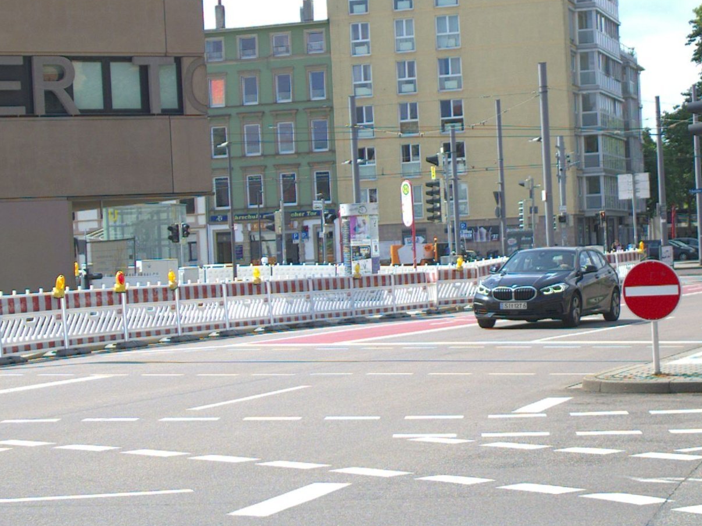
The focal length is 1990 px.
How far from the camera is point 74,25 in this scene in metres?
44.4

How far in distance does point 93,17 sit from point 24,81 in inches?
89.1

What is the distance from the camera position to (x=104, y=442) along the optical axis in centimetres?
1545

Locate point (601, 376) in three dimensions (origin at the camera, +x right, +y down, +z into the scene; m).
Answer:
(2.74, 1.24, 21.97)

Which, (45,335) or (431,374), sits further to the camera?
(45,335)

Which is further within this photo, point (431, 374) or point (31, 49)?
point (31, 49)

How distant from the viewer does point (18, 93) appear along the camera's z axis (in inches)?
1731

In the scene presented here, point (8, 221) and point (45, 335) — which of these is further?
point (8, 221)

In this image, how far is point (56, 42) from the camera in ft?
145

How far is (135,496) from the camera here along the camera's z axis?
12.1m

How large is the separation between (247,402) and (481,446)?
16.1 ft

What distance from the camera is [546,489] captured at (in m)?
12.1

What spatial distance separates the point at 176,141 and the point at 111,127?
1.63 meters

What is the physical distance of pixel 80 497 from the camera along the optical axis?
478 inches

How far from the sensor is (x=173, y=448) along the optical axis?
14.9 metres

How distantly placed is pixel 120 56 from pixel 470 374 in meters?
24.3

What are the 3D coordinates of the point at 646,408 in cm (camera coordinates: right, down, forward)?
(258, 127, 1752)

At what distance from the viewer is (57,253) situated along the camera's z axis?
1737 inches

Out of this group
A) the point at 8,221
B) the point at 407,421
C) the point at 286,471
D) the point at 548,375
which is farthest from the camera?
the point at 8,221

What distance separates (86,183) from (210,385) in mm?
23221

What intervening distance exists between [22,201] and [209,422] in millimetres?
27395

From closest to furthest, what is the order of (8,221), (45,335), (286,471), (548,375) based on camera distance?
(286,471), (548,375), (45,335), (8,221)

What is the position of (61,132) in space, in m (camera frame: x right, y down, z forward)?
(-6.43, -2.88, 44.21)
